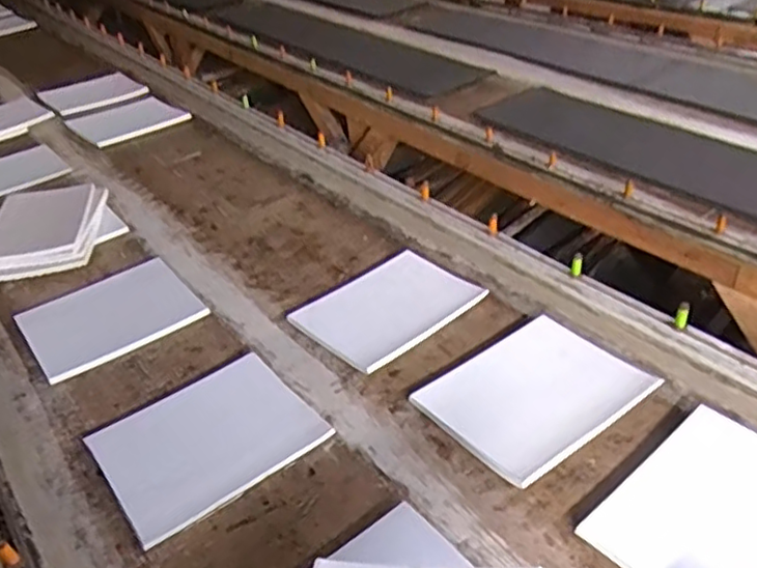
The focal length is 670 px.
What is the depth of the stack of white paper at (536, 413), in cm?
95.8
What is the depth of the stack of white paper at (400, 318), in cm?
115.0
